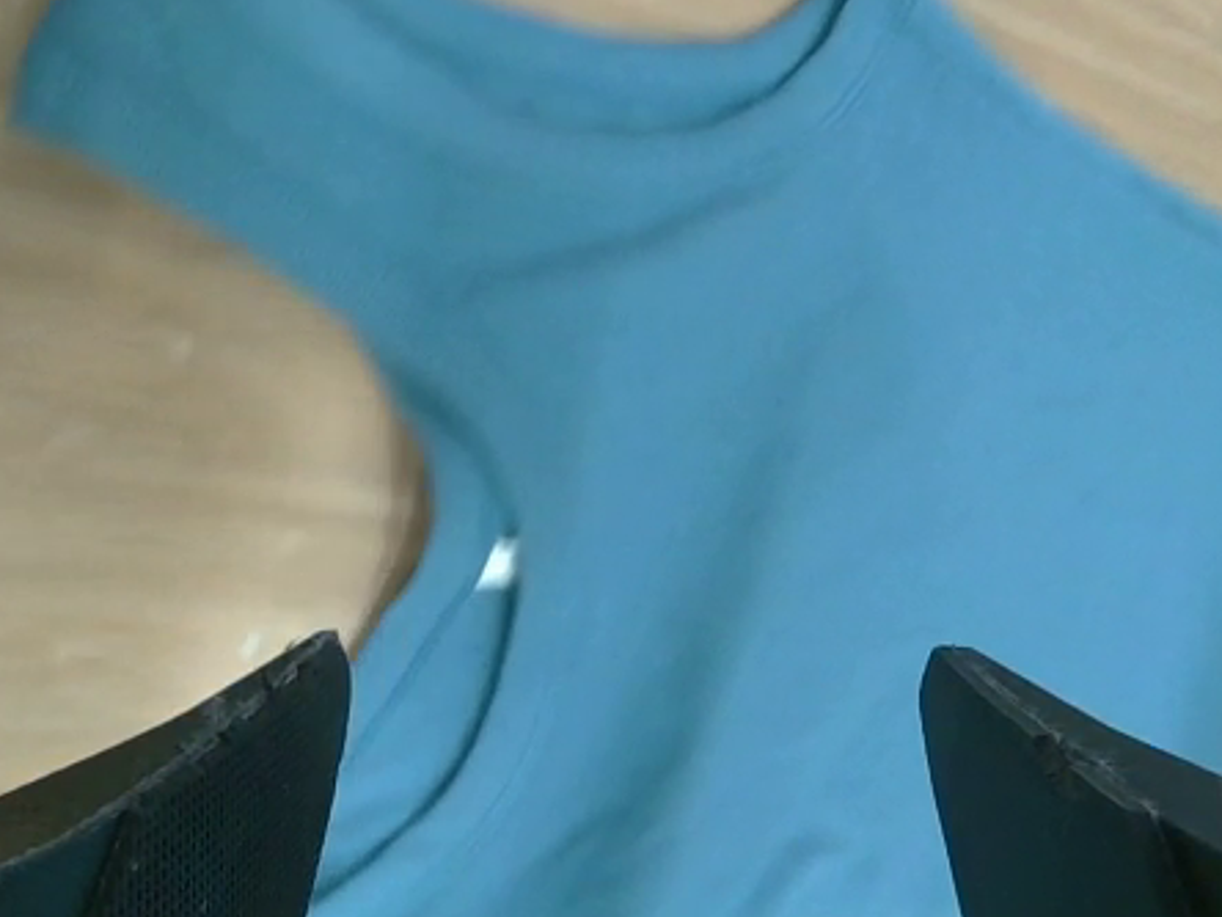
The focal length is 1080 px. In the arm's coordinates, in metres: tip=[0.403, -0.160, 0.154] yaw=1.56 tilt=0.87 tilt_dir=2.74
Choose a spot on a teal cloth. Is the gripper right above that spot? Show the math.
Teal cloth: at (827, 370)
Going straight down, the gripper lands at: (425, 561)
Gap right in the picture ≈ 0.116 m
Gap up in the picture ≈ 0.050 m
Picture right, in the arm's axes = (cos(yaw), sin(yaw)) = (cos(1.56), sin(1.56)) = (0.011, 1.000)
Picture up, in the arm's axes = (-sin(yaw), cos(yaw)) = (-1.000, 0.011)
Move = gap right × picture right + gap up × picture up = 0.116 × (0.011, 1.000) + 0.050 × (-1.000, 0.011) = (-0.049, 0.117) m
Goal = tip + move = (0.403, -0.160) + (-0.049, 0.117) = (0.354, -0.043) m
Distance to move = √((-0.049)² + 0.117²) = 0.127 m
Lined up (within 0.02 m)? 0.127 ≥ 0.02, so no
